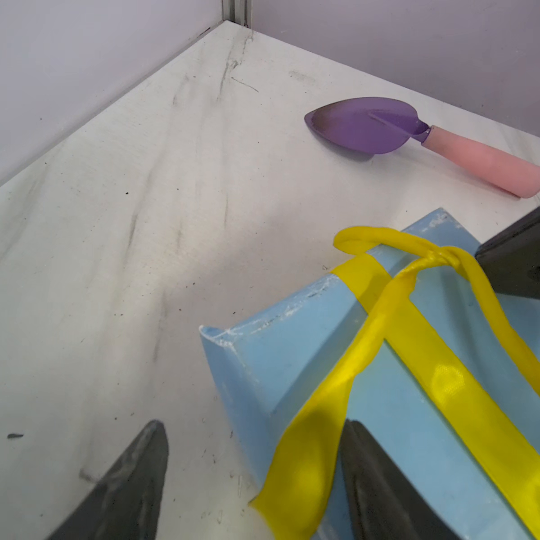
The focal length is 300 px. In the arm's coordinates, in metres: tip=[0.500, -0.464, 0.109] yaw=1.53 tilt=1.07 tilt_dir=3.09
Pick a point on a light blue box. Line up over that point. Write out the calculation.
Light blue box: pixel (271, 358)
Spot straight below the gripper: (259, 439)
Gap right in the picture ≈ 0.005 m
Gap up in the picture ≈ 0.024 m
Picture right, in the arm's axes = (cos(yaw), sin(yaw)) = (cos(1.53), sin(1.53)) = (0.041, 0.999)
Picture up, in the arm's axes = (-sin(yaw), cos(yaw)) = (-0.999, 0.041)
Move = gap right · picture right + gap up · picture up = 0.005 · (0.041, 0.999) + 0.024 · (-0.999, 0.041) = (-0.024, 0.006) m
Goal = tip + move = (0.500, -0.464) + (-0.024, 0.006) = (0.476, -0.458) m
Distance to move = √((-0.024)² + 0.006²) = 0.025 m
Lined up before the move (within 0.02 m)? 0.025 ≥ 0.02, so no
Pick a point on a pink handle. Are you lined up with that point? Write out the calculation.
Pink handle: pixel (496, 165)
Spot straight below the gripper: (259, 439)
Gap right in the picture ≈ 0.203 m
Gap up in the picture ≈ 0.198 m
Picture right, in the arm's axes = (cos(yaw), sin(yaw)) = (cos(1.53), sin(1.53)) = (0.041, 0.999)
Picture up, in the arm's axes = (-sin(yaw), cos(yaw)) = (-0.999, 0.041)
Move = gap right · picture right + gap up · picture up = 0.203 · (0.041, 0.999) + 0.198 · (-0.999, 0.041) = (-0.189, 0.211) m
Goal = tip + move = (0.500, -0.464) + (-0.189, 0.211) = (0.311, -0.253) m
Distance to move = √((-0.189)² + 0.211²) = 0.283 m
Lined up (within 0.02 m)? 0.283 ≥ 0.02, so no
